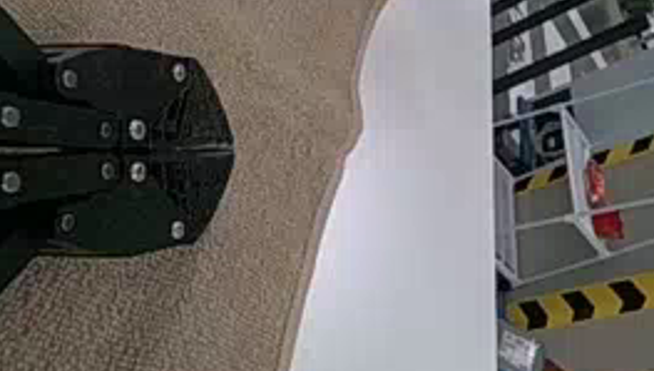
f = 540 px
Find the real distance, not the image one, between the surface at x=361, y=165 and the surface at x=523, y=300. Give it in millimetres. Number only.
2023

How far is the surface at x=640, y=75 from me, looking through this camera in millimetres? Number only.
2320

How far back is the surface at x=486, y=51 relative to the surface at x=162, y=369, as seen by the camera in millimetres? Number only.
339

How far away from the viewer does the surface at x=215, y=317 sit in millimetres? Number only.
224

Guess how far the surface at x=523, y=300 is from the lens. Give it in millimetres. Number only.
2132

I want to know how far the surface at x=162, y=369 is from the surface at x=486, y=51. Give it in millimetres. Number only.
455

How far from the camera would you say the surface at x=361, y=165 is in millimetres? Number only.
327

